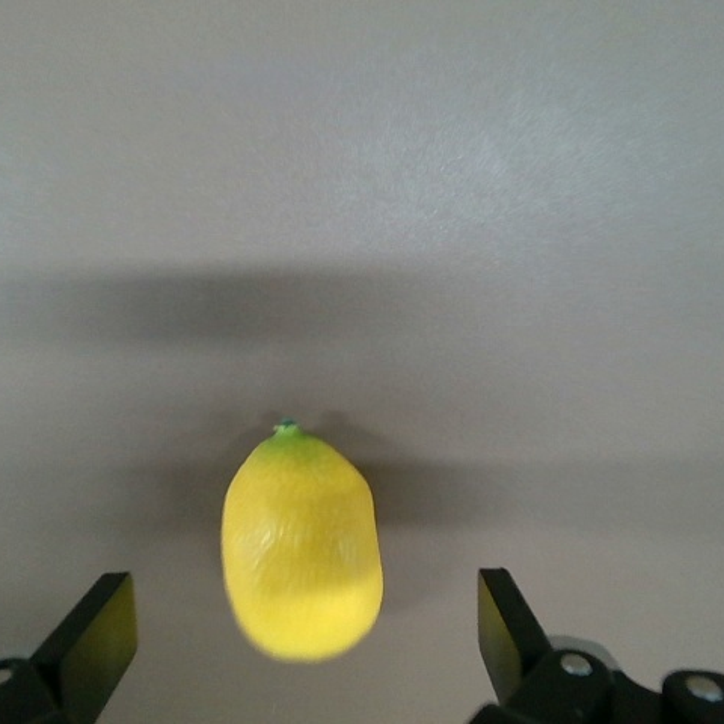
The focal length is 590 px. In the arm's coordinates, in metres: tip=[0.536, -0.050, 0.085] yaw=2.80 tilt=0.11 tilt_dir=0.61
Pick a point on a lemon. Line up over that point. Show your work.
Lemon: at (303, 543)
Spot straight below the gripper: (319, 519)
Gap right in the picture ≈ -0.005 m
Gap up in the picture ≈ -0.006 m
Picture right, in the arm's axes = (cos(yaw), sin(yaw)) = (cos(2.80), sin(2.80)) = (-0.942, 0.335)
Picture up, in the arm's axes = (-sin(yaw), cos(yaw)) = (-0.335, -0.942)
Move = gap right * picture right + gap up * picture up = -0.005 * (-0.942, 0.335) + (-0.006) * (-0.335, -0.942) = (0.007, 0.004) m
Target = tip + move = (0.536, -0.050) + (0.007, 0.004) = (0.543, -0.046) m
Distance to move = sqrt(0.007^2 + 0.004^2) = 0.008 m
Already lined up (within 0.02 m)? 0.008 < 0.02, so yes
